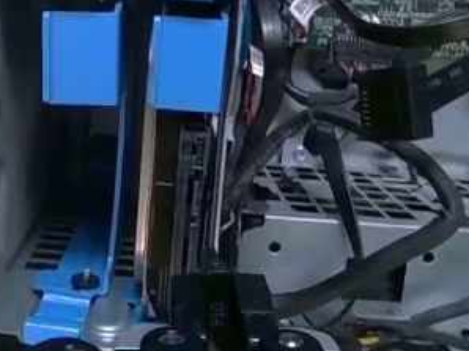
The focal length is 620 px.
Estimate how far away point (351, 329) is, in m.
0.235
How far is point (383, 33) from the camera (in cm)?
19.1
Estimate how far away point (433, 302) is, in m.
0.245
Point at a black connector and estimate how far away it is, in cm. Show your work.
Position in the image: (394, 99)
Edge pixels: (392, 67), (398, 139)
Size in pixels = sqrt((398 - 392)^2 + (139 - 67)^2) = 72 px
True size: about 1.4 cm
Distance from the camera = focal length * true size / size in pixels = 620 * 1.4 / 72 = 12.1 cm
